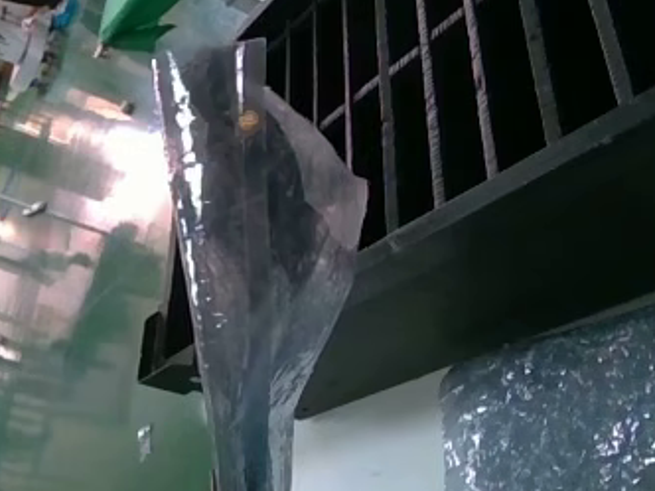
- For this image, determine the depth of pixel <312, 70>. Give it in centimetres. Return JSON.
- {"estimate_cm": 64.4}
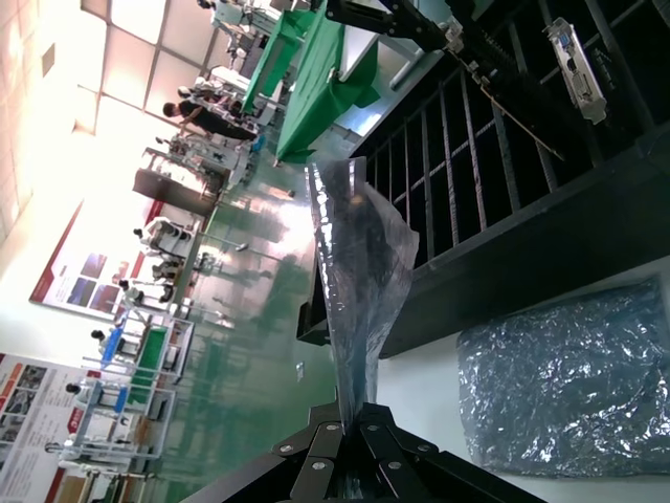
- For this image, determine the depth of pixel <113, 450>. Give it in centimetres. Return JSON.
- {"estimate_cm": 547.1}
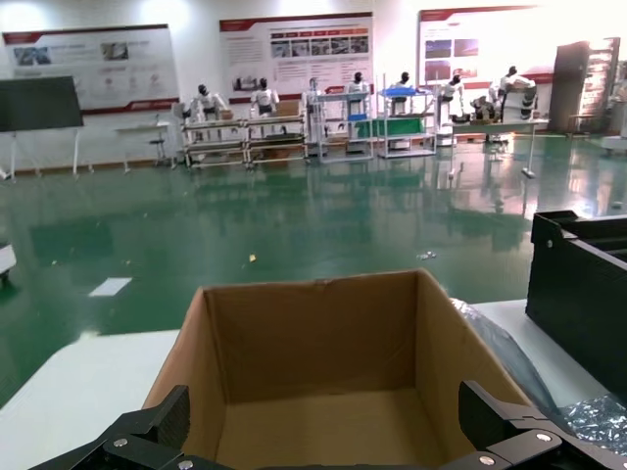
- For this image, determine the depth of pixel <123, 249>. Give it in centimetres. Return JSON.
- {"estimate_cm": 323.0}
